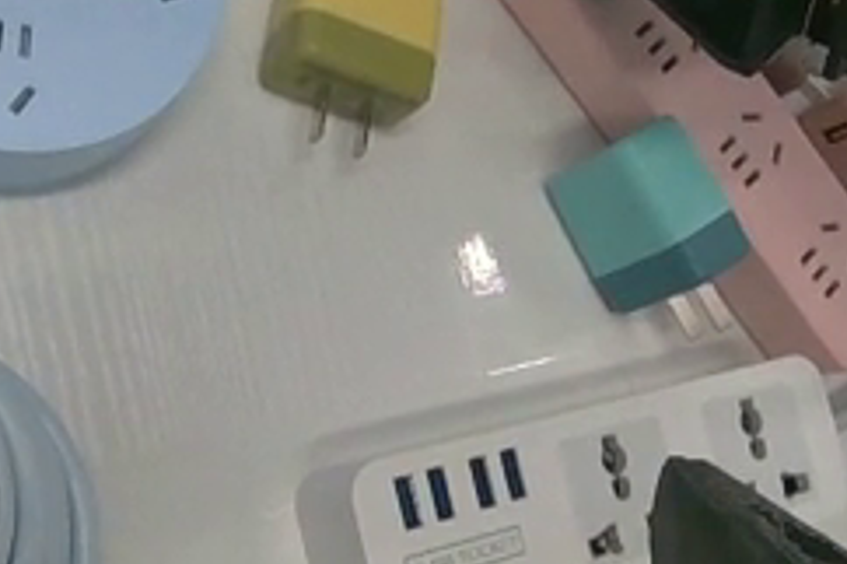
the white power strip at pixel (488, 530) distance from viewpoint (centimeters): 33.7
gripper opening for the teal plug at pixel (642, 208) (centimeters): 4.2
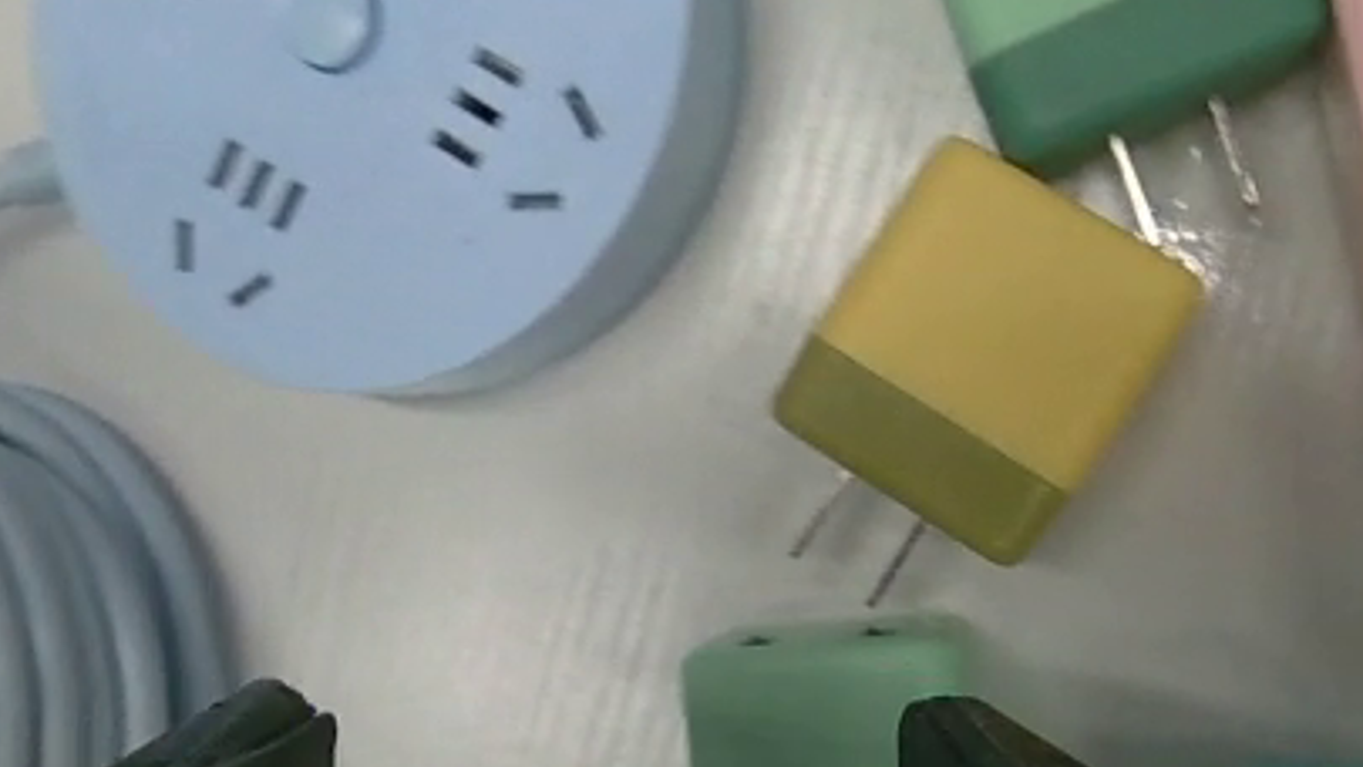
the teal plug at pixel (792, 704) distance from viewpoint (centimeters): 18.7
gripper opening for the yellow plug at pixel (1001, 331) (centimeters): 4.0
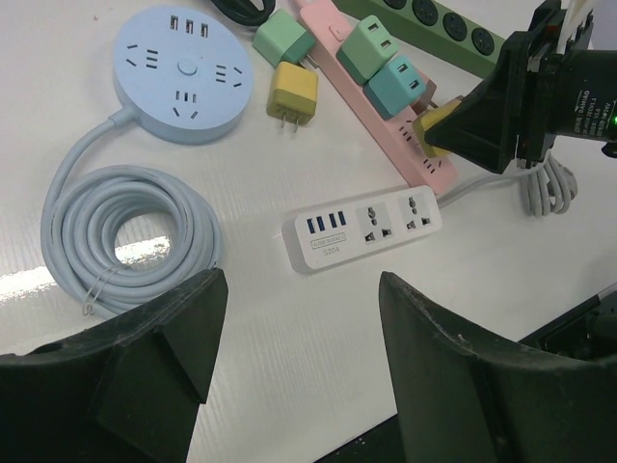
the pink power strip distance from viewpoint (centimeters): 36.5
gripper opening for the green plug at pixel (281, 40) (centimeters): 4.5
